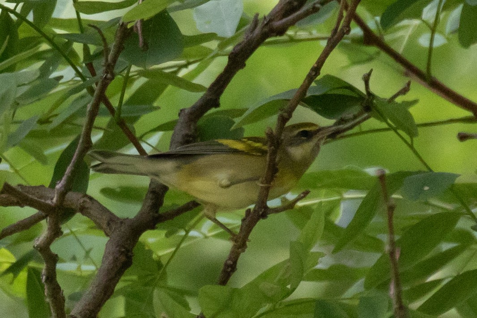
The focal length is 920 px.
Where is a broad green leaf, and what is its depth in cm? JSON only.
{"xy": [311, 98], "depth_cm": 38.3}
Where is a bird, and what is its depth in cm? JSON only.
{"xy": [223, 166], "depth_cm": 48.0}
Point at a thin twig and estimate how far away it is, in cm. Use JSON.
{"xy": [91, 116], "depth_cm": 36.9}
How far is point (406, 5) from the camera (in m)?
0.39
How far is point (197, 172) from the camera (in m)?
0.47
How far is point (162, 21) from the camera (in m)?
0.39
